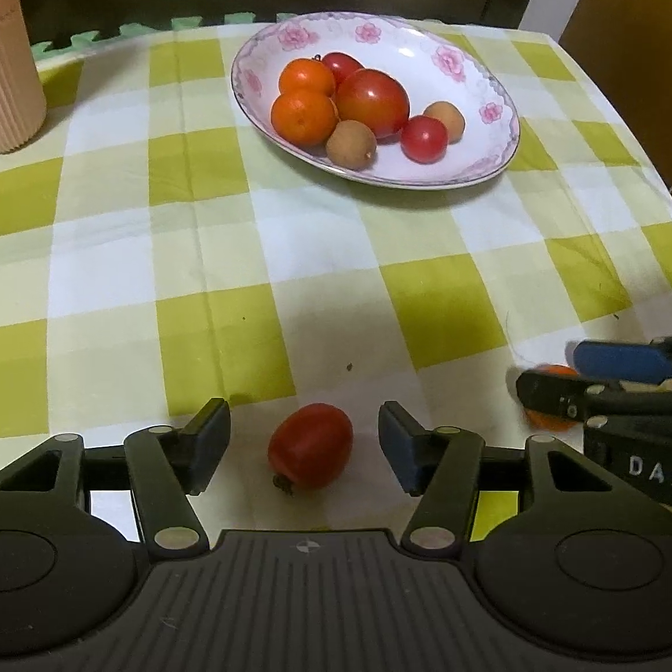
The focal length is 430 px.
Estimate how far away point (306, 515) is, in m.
0.163
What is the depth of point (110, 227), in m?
0.211
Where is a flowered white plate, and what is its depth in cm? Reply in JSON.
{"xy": [431, 69], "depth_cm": 28.1}
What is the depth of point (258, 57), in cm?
24.8
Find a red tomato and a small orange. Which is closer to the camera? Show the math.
Red tomato: pixel (309, 448), depth ≈ 15.1 cm
Small orange: pixel (303, 116), depth ≈ 20.2 cm
Depths: 15.1 < 20.2
Closer to the camera: red tomato
